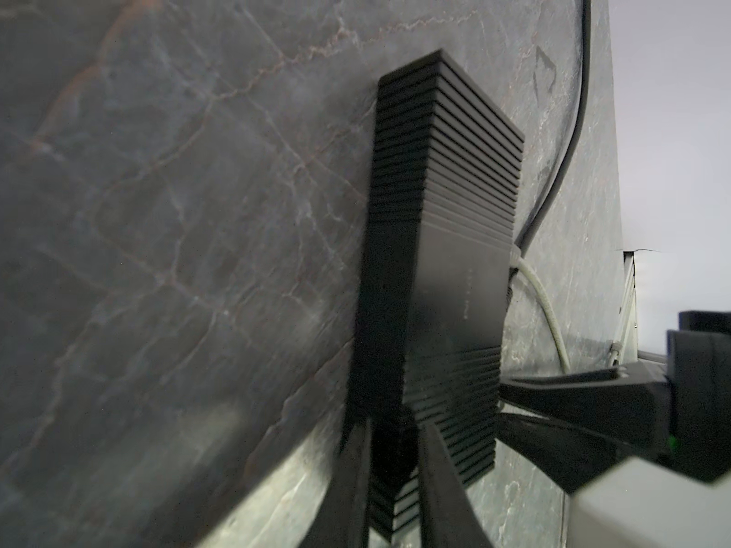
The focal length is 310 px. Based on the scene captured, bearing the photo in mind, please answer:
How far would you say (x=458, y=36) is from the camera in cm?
14.1

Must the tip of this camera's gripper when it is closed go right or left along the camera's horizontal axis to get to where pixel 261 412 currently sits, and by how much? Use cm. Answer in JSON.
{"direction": "left", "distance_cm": 3.6}

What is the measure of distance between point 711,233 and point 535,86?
51.0cm

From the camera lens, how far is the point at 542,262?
229 mm

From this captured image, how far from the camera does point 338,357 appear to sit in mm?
108

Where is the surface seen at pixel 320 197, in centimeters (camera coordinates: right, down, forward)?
(-1.4, -2.3, 9.9)

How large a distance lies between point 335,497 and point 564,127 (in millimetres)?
297

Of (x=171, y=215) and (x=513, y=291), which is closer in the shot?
(x=171, y=215)

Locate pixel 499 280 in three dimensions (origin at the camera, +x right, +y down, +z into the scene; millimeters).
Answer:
(56, 2, 125)

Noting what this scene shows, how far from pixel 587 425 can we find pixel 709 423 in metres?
0.034

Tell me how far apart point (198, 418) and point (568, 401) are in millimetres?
129

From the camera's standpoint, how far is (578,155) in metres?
0.277

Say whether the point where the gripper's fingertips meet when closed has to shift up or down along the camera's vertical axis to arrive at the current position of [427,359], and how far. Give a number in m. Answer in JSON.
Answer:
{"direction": "up", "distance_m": 0.024}

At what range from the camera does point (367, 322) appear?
0.348 feet

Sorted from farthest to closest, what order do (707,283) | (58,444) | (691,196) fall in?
1. (707,283)
2. (691,196)
3. (58,444)

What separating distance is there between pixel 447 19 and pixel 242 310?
0.471ft

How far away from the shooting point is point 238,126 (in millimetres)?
83

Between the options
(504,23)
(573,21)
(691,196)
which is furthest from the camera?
(691,196)

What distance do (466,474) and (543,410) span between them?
4.2 centimetres

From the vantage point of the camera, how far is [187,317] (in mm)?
78

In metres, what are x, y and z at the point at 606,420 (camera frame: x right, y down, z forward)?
(0.088, 0.050, 0.106)

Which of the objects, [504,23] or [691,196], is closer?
[504,23]

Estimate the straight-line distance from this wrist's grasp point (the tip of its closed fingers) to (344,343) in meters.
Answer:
0.034

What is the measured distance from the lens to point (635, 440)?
99 millimetres

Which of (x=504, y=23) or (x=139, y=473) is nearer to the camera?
(x=139, y=473)

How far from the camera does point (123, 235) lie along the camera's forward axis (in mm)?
70

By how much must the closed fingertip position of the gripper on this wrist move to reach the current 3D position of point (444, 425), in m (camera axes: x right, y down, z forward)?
(0.021, 0.000, 0.012)
